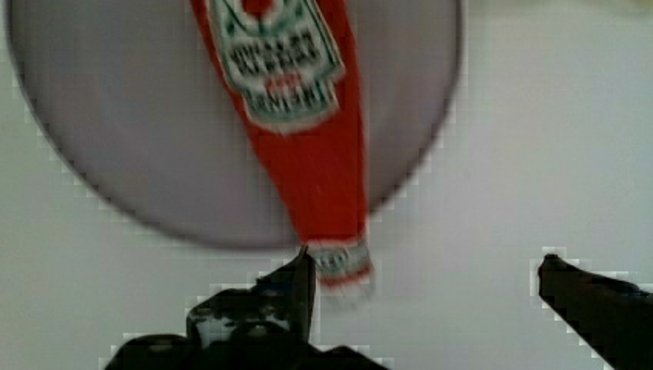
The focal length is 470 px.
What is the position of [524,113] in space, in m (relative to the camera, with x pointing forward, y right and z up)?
(0.289, 0.116, 0.040)

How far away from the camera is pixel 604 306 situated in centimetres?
13.2

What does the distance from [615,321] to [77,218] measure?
0.933 feet

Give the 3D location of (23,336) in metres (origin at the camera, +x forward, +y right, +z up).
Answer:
(0.284, -0.186, -0.094)

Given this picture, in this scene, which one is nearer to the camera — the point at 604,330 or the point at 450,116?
the point at 604,330

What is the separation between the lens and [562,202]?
0.277 meters

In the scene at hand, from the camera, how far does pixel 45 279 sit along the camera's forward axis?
0.947 ft

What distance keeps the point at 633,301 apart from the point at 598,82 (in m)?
0.207

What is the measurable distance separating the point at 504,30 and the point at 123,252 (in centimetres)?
27.1

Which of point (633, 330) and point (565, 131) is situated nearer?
point (633, 330)

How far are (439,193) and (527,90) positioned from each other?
0.085m

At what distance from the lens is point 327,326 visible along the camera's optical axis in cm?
27.2

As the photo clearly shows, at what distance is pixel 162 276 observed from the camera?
285 millimetres

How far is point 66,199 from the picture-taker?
0.293m

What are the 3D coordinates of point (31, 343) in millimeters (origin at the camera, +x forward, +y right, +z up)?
(283, -180, -97)

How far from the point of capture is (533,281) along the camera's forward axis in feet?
0.888

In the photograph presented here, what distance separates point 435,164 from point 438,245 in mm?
48

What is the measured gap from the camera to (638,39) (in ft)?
0.959

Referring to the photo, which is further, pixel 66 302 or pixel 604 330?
pixel 66 302

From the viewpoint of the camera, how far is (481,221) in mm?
278

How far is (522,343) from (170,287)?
0.204 m
